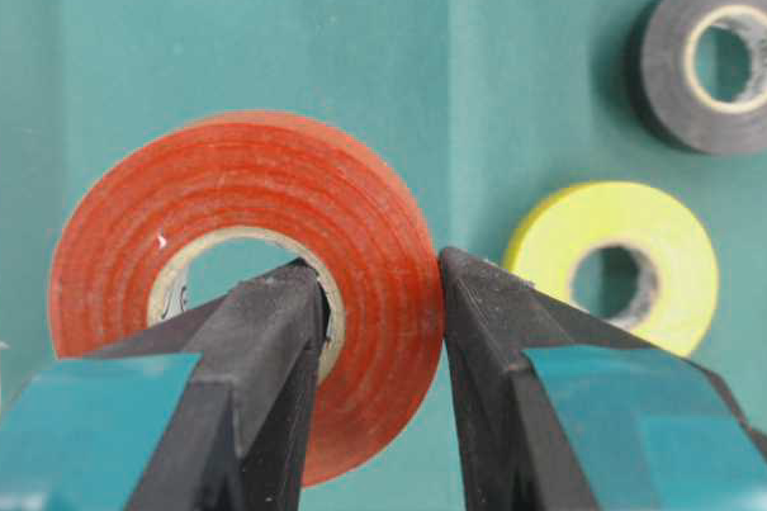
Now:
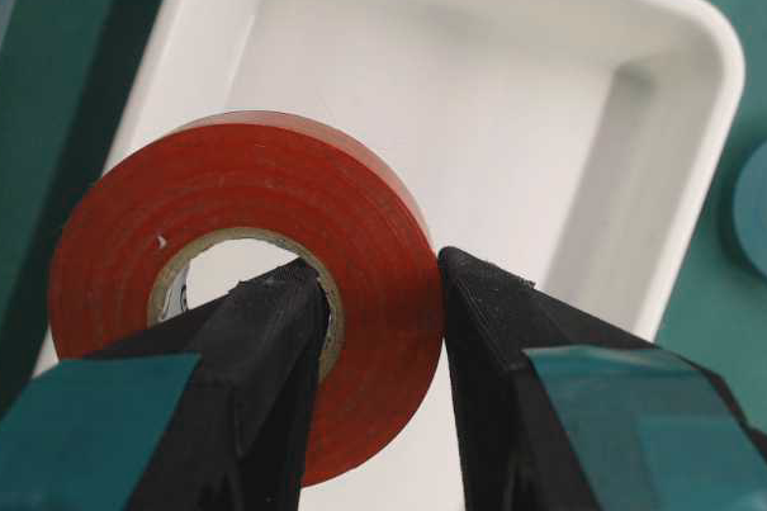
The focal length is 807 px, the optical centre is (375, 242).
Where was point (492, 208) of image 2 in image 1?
out of view
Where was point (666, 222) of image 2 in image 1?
out of view
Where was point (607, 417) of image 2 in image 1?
on the gripper
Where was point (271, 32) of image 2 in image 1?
out of view
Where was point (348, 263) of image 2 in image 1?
moved
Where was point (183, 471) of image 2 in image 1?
on the gripper
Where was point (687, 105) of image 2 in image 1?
out of view
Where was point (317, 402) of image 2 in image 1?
moved
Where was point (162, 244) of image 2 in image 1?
moved
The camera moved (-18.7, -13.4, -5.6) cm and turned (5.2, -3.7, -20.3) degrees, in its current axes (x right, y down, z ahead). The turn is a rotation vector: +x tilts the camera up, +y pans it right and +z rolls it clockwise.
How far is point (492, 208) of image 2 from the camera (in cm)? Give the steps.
Match in image 1: out of view, so can't triangulate
Estimated depth ≈ 36.3 cm
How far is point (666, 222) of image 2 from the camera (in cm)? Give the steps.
Match in image 1: out of view, so can't triangulate
Estimated depth ≈ 32.5 cm
